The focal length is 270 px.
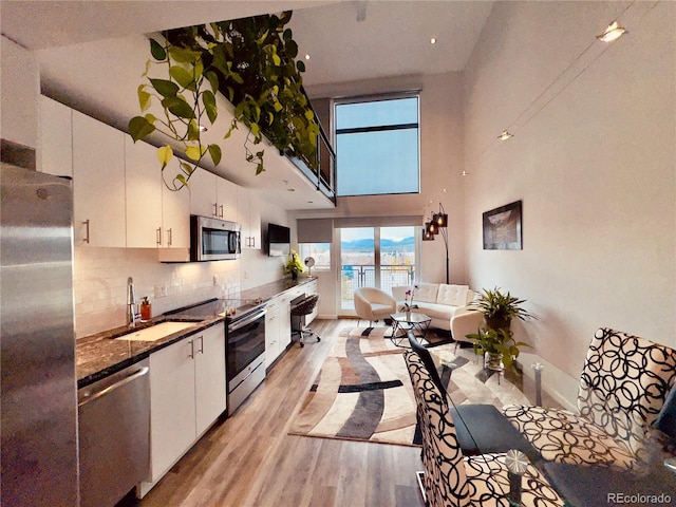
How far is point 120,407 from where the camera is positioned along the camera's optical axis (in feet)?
4.64

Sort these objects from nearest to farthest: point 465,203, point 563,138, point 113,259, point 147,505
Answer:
point 147,505 < point 113,259 < point 563,138 < point 465,203

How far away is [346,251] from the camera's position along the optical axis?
6.10 meters

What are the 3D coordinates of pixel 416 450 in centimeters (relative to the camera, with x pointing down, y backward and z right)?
(150, -203, 60)

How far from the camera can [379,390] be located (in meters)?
2.88

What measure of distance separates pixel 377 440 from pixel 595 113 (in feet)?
10.1

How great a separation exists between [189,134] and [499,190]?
408 centimetres

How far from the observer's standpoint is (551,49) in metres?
2.57

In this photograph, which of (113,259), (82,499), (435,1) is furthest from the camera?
(435,1)

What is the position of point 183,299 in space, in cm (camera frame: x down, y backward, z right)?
(46, -270, -156)

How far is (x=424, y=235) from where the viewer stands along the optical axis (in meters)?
4.71

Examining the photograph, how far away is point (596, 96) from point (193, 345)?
3.59 meters

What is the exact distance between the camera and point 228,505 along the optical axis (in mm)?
1593

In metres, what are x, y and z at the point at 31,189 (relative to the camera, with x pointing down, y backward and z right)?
(-0.19, -0.81, -0.93)

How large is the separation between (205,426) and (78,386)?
1.18 meters

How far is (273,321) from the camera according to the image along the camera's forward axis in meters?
3.41

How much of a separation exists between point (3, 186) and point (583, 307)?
3.41 m

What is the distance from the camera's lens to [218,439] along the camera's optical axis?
2.13 m

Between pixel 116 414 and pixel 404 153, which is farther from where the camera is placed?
pixel 404 153

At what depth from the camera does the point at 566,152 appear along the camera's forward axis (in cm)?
242

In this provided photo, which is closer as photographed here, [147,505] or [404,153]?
[147,505]

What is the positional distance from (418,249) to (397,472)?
451cm

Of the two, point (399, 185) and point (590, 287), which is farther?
point (399, 185)
